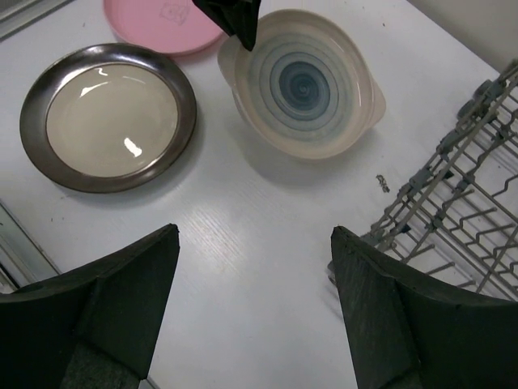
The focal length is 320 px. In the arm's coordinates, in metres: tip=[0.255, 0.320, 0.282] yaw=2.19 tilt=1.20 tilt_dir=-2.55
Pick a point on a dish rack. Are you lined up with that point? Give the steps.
Dish rack: pixel (450, 223)
Where the gripper would land, going straight down: (246, 276)
Offset right in the image ≈ 0.285 m
Offset up in the image ≈ 0.074 m
Image right, in the arm's axes = (cos(yaw), sin(yaw)) = (cos(2.19), sin(2.19)) = (-0.580, 0.814)
Image up, in the arm's axes = (-sin(yaw), cos(yaw)) = (-0.814, -0.580)
Move = offset right * image right + offset up * image up = 0.285 * (-0.580, 0.814) + 0.074 * (-0.814, -0.580) = (-0.226, 0.189) m
New position = tip + move = (0.255, 0.320) + (-0.226, 0.189) = (0.029, 0.509) m
Distance to move = sqrt((-0.226)^2 + 0.189^2) = 0.295 m
Lined up (within 0.02 m)? 0.295 >= 0.02, so no
